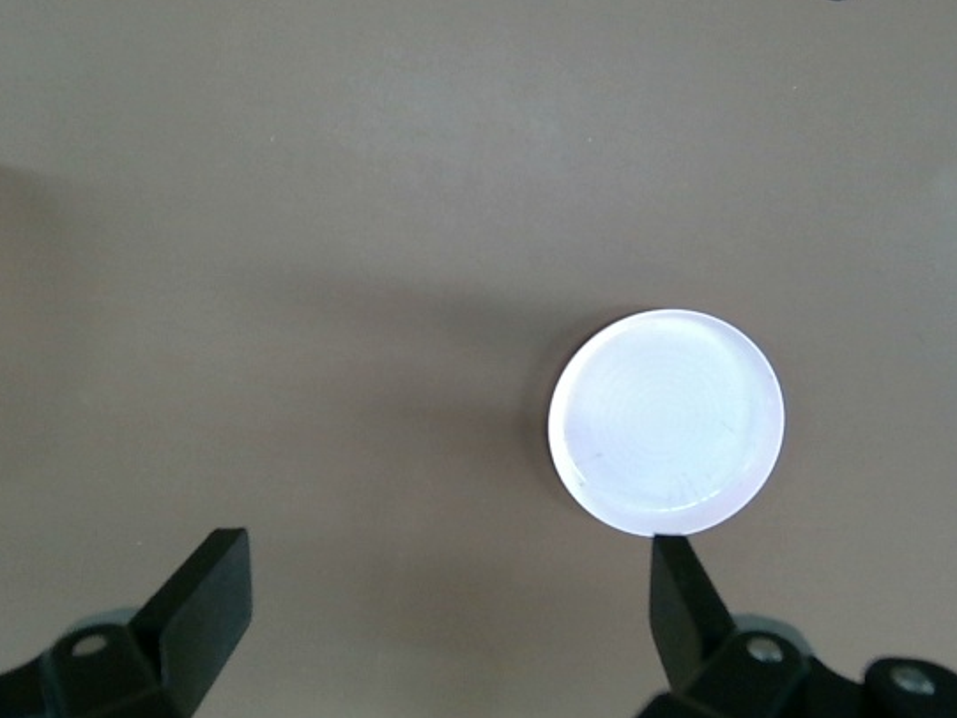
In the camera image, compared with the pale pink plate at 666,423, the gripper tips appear lower.
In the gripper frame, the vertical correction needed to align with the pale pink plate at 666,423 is 3.3 inches down.
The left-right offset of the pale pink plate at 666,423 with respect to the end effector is 5.8 inches to the right.
